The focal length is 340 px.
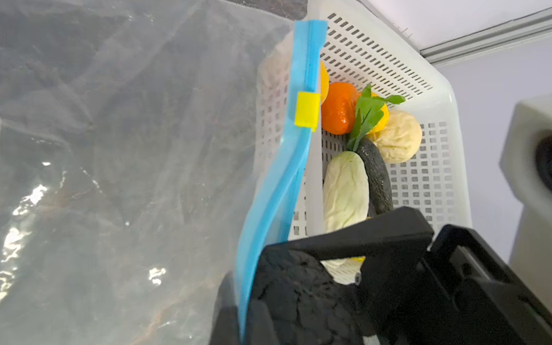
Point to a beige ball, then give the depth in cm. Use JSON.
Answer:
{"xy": [397, 137], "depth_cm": 47.9}

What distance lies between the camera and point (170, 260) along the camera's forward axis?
0.901 ft

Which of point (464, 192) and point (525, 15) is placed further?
point (525, 15)

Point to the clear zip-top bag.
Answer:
(6, 148)

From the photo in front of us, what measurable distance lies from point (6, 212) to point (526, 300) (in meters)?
0.259

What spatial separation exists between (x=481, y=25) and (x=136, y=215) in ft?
2.513

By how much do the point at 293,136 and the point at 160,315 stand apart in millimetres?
208

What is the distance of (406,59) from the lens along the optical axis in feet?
1.395

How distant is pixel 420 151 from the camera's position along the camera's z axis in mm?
529

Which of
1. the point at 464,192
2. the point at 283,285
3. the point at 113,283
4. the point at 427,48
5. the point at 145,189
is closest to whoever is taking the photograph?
the point at 283,285

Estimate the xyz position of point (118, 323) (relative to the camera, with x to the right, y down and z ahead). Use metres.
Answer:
(-0.113, 0.099, 0.243)

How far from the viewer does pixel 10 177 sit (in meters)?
0.192

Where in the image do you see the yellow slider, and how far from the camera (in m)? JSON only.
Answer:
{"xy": [307, 109], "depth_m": 0.124}

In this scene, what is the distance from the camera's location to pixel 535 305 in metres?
0.143

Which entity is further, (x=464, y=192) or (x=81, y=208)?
(x=464, y=192)

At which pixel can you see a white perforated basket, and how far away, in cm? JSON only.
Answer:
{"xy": [448, 96], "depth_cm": 51.3}

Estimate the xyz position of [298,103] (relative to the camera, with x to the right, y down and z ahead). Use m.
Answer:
(0.007, -0.023, 0.123)

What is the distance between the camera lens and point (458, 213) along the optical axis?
1.631ft

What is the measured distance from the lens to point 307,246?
0.509 feet

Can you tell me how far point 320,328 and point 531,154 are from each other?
84 millimetres

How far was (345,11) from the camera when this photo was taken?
1.049 ft
